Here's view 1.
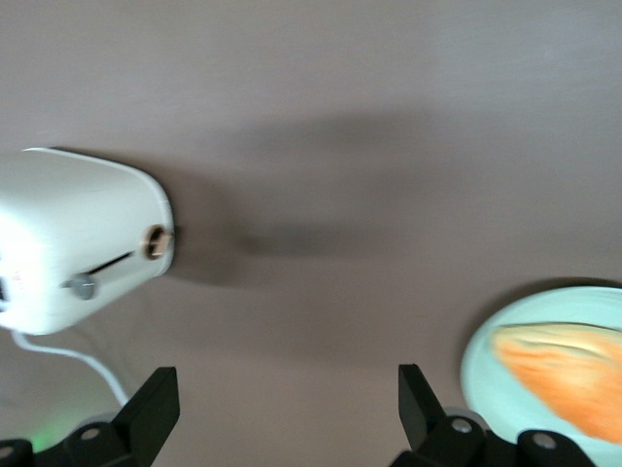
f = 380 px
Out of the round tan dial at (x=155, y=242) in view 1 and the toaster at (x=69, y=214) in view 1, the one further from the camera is the round tan dial.
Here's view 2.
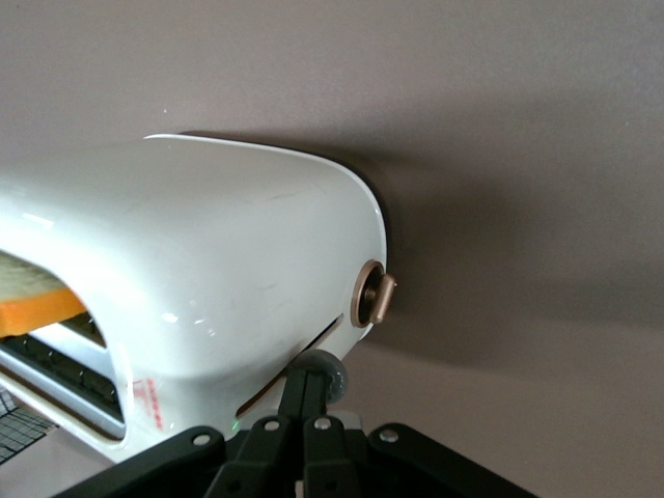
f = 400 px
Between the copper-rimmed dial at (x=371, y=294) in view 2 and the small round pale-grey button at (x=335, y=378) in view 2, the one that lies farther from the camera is the copper-rimmed dial.
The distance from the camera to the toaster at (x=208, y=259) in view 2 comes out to 140 mm.
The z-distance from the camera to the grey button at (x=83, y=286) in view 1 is 306 mm.
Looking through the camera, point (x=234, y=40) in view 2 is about 265 mm away.
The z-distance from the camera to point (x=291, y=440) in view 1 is 494 mm.
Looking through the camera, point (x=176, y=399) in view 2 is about 137 mm away.
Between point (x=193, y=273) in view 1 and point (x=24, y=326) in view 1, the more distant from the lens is point (x=193, y=273) in view 1.
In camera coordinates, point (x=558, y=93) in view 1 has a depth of 282 mm.
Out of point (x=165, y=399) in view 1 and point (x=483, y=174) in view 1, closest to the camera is point (x=165, y=399) in view 1.
